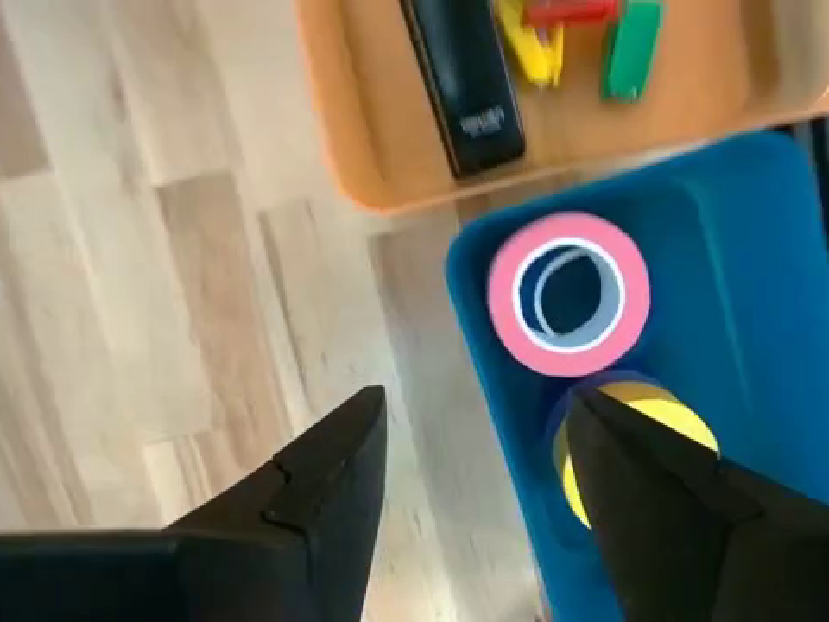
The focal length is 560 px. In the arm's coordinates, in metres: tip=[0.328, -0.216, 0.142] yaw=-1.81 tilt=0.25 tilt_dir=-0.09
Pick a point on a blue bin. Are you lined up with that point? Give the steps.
Blue bin: at (741, 346)
Going straight down, the gripper lands at: (465, 314)
Offset right in the picture ≈ 0.128 m
Offset up in the picture ≈ -0.014 m
Picture right, in the arm's axes = (cos(yaw), sin(yaw)) = (cos(-1.81), sin(-1.81)) = (-0.237, -0.972)
Picture up, in the arm's axes = (-sin(yaw), cos(yaw)) = (0.972, -0.237)
Move = offset right × picture right + offset up × picture up = 0.128 × (-0.237, -0.972) + (-0.014) × (0.972, -0.237) = (-0.044, -0.121) m
Target = tip + move = (0.328, -0.216) + (-0.044, -0.121) = (0.284, -0.337) m
Length of the move = √((-0.044)² + (-0.121)²) = 0.129 m
Lined up (within 0.02 m)? 0.129 ≥ 0.02, so no
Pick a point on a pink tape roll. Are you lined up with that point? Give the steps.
Pink tape roll: at (572, 355)
Going straight down, the gripper lands at: (465, 314)
Offset right in the picture ≈ 0.039 m
Offset up in the picture ≈ -0.010 m
Picture right, in the arm's axes = (cos(yaw), sin(yaw)) = (cos(-1.81), sin(-1.81)) = (-0.237, -0.972)
Picture up, in the arm's axes = (-sin(yaw), cos(yaw)) = (0.972, -0.237)
Move = offset right × picture right + offset up × picture up = 0.039 × (-0.237, -0.972) + (-0.010) × (0.972, -0.237) = (-0.019, -0.036) m
Target = tip + move = (0.328, -0.216) + (-0.019, -0.036) = (0.309, -0.252) m
Length of the move = √((-0.019)² + (-0.036)²) = 0.041 m
Lined up (within 0.02 m)? 0.041 ≥ 0.02, so no
